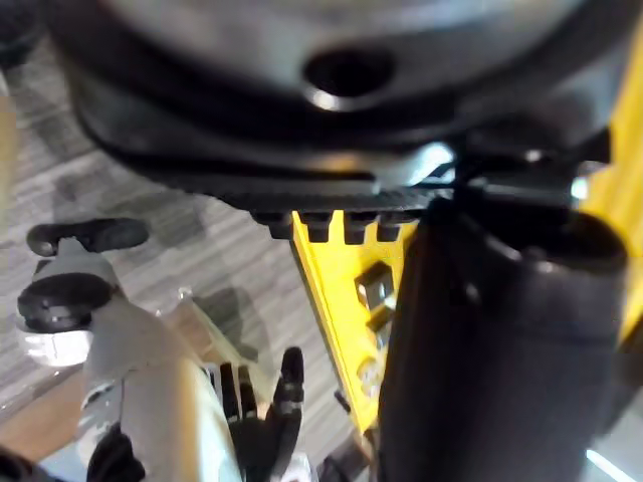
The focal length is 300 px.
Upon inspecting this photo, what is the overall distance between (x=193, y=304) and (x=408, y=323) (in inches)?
30.80

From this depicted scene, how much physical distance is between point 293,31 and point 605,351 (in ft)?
0.212

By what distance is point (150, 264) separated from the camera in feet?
2.368

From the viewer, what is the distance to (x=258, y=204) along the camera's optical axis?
78 millimetres

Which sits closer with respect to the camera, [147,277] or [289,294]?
[147,277]

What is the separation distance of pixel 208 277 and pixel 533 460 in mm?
889

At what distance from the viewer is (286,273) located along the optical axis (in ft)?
3.473

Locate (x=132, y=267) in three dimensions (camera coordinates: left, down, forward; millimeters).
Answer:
(472, 23, 702)

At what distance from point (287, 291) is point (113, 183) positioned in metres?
0.637

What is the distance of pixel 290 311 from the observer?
3.898 feet

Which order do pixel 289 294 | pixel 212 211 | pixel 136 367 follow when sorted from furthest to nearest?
pixel 289 294
pixel 212 211
pixel 136 367

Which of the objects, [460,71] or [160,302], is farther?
[160,302]

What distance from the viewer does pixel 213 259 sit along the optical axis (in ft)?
2.723

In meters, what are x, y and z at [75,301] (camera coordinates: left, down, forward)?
(0.263, 0.045, 0.305)

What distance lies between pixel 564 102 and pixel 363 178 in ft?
0.101

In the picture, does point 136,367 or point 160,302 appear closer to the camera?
point 136,367

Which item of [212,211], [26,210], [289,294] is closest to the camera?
[26,210]

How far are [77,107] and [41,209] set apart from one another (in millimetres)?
727

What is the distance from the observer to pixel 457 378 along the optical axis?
55mm

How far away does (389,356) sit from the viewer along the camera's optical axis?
7.7 centimetres

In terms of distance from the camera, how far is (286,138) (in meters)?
0.047

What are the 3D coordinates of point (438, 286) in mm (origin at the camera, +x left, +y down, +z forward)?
(-19, 5, 56)

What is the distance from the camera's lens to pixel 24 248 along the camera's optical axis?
57.8cm
